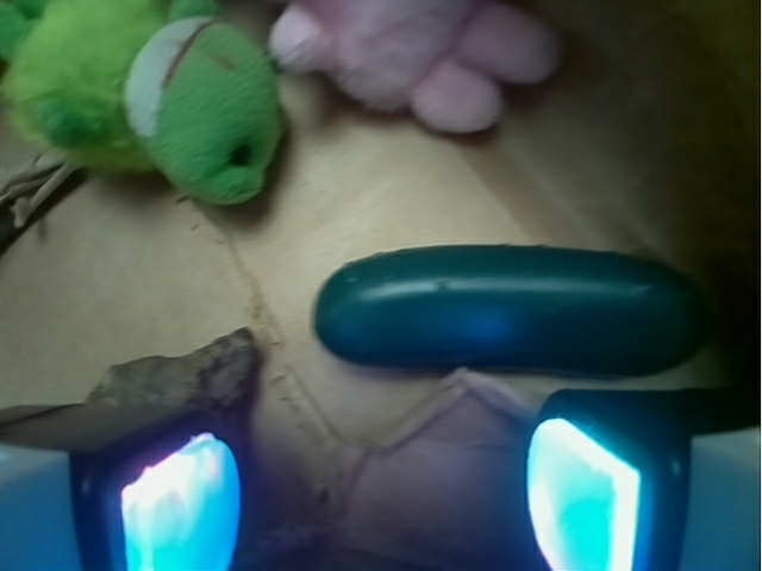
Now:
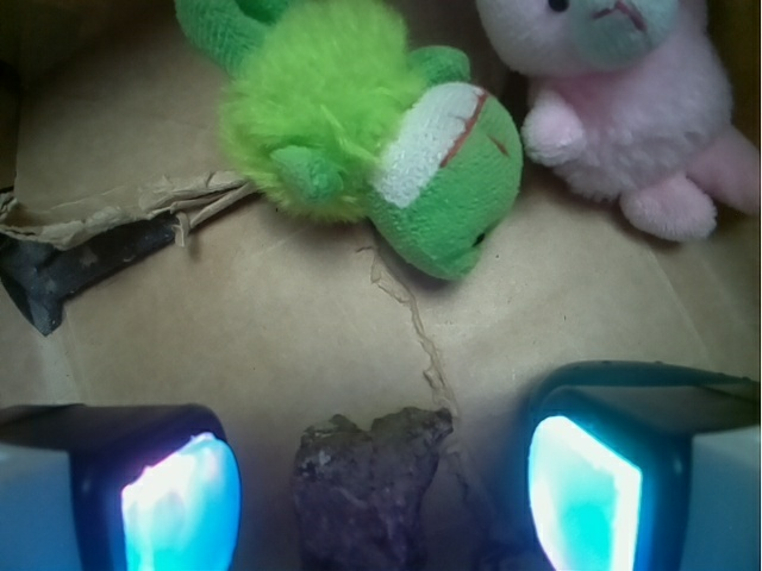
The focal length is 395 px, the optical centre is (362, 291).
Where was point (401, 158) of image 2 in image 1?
[134, 91]
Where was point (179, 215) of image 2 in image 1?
[18, 200]
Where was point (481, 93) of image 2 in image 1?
[207, 21]
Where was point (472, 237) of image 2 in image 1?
[221, 152]
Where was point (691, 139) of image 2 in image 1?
[436, 16]
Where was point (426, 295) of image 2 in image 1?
[242, 233]
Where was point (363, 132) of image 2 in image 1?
[97, 75]
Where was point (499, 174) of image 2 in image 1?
[227, 86]
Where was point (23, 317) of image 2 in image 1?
out of view
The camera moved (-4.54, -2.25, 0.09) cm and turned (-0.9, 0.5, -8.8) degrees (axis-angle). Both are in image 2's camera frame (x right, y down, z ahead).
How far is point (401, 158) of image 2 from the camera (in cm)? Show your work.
Match in image 1: (134, 91)
Lens distortion: too large to triangulate
Estimated depth ≈ 7.1 cm
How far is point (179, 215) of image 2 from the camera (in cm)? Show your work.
Match in image 1: (18, 200)
Lens distortion: too large to triangulate
Estimated depth ≈ 10.0 cm
